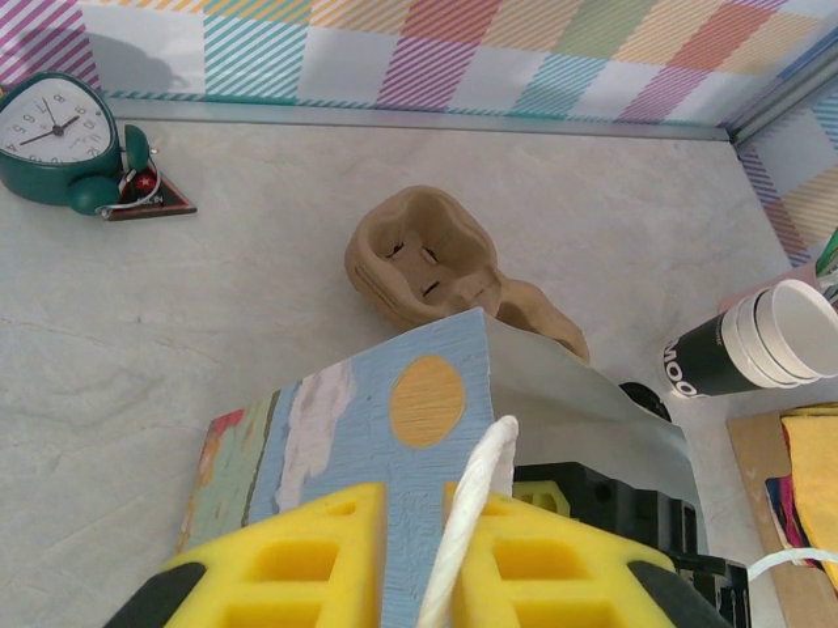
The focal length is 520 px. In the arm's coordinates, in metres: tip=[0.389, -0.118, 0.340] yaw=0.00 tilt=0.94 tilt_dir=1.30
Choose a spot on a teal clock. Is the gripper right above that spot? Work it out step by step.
Teal clock: pixel (58, 138)
Going straight down, the gripper lands at: (260, 546)
Gap right in the picture ≈ -0.179 m
Gap up in the picture ≈ 0.269 m
Picture right, in the arm's axes = (cos(yaw), sin(yaw)) = (cos(0.00), sin(0.00)) = (1.000, 0.000)
Picture up, in the arm's axes = (-sin(yaw), cos(yaw)) = (0.000, 1.000)
Move = gap right * picture right + gap up * picture up = -0.179 * (1.000, 0.000) + 0.269 * (0.000, 1.000) = (-0.179, 0.269) m
New position = tip + move = (0.389, -0.118) + (-0.179, 0.269) = (0.210, 0.151) m
Length of the move = sqrt((-0.179)^2 + 0.269^2) = 0.323 m
Lined up (within 0.02 m)? 0.323 >= 0.02, so no
